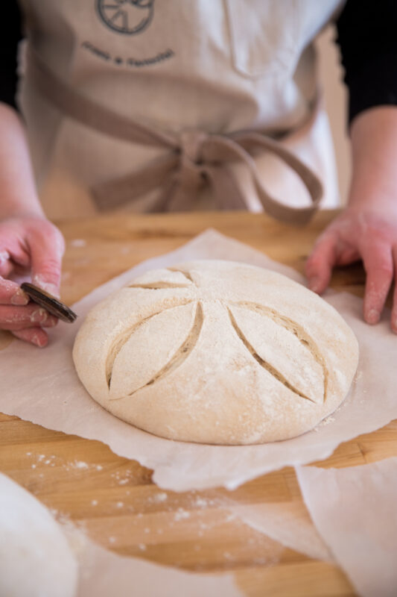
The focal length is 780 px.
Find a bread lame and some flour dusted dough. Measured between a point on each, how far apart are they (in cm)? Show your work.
Bread lame: at (49, 302), depth ≈ 64.7 cm
Flour dusted dough: at (216, 354), depth ≈ 61.5 cm
Offset in the image plane ≈ 14.3 cm
Depth offset = 64.7 - 61.5 = 3.2 cm
Distance = √(offset in the image plane² + depth offset²) = √(14.3² + 3.2²) = 14.7 cm
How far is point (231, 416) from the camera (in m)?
0.59
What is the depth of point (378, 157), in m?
0.79
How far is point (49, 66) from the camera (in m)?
0.85
